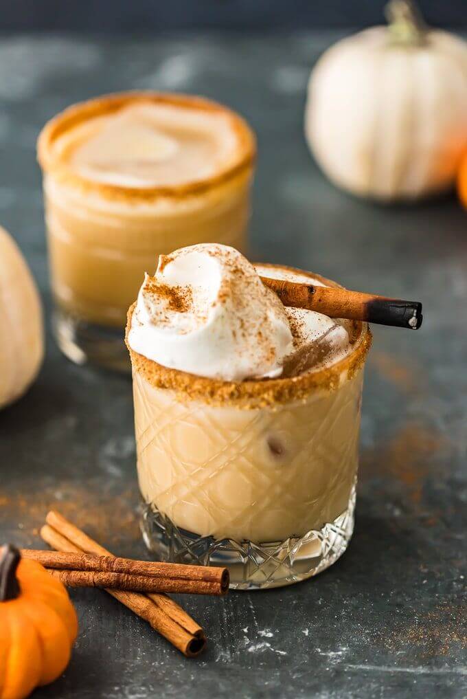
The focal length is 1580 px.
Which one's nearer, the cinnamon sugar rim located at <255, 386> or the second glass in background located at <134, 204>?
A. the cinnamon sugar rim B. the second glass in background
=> A
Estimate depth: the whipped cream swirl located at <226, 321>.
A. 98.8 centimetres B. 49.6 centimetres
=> B
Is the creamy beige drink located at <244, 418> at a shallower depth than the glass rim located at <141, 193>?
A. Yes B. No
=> A
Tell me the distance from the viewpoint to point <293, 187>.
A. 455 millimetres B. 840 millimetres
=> B
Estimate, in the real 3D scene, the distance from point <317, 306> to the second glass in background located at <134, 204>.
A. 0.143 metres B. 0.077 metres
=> A
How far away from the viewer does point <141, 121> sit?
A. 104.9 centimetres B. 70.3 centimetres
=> B
